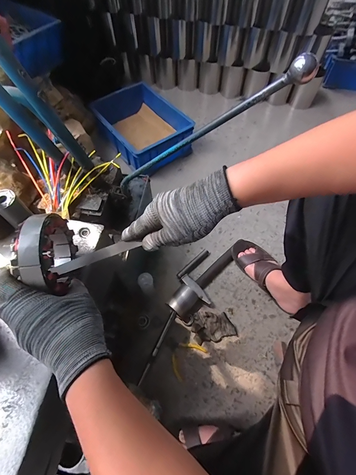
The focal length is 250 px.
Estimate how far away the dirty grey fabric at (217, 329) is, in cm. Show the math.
Endpoints: (190, 327), (236, 327)
True size ≈ 14.0 cm
Size in pixels = 236 - 190 = 46 px
Depth = focal length * true size / size in pixels = 250 * 14.0 / 46 = 76.1 cm
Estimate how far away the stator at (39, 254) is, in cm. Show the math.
Endpoints: (52, 213), (52, 294)
True size ≈ 11.1 cm
Size in pixels = 294 - 213 = 81 px
Depth = focal length * true size / size in pixels = 250 * 11.1 / 81 = 34.3 cm
